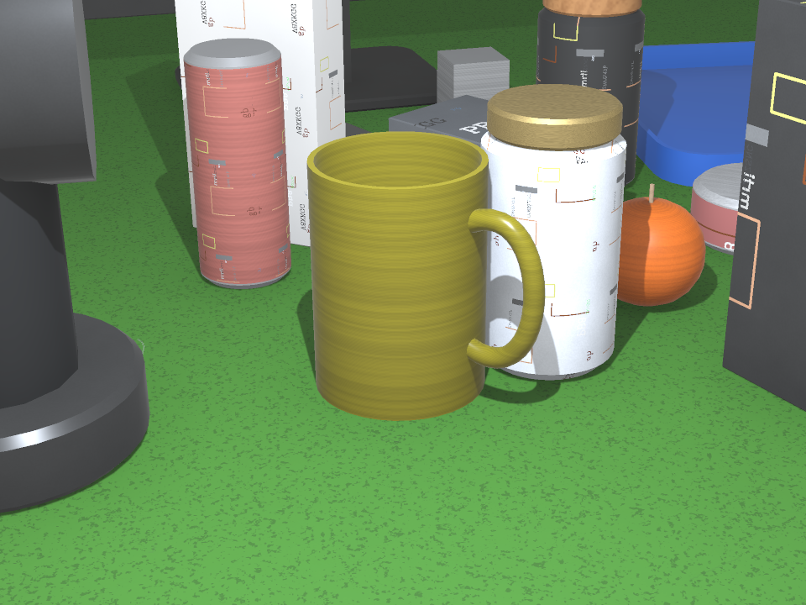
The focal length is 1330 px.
The block at (471, 73) and the can at (238, 161) are 36.2 centimeters apart.
The jar at (566, 217) is at a depth of 61.6 centimeters.
As for the mug at (408, 274) and the can at (238, 161), the farther away is the can.
Between the block at (471, 73) and the spot at (392, 230), the lens is nearest to the spot at (392, 230).
The camera sees the spot at (791, 355) at a depth of 62.5 centimeters.
The camera is separated from the spot at (419, 236) by 58.5 centimeters.
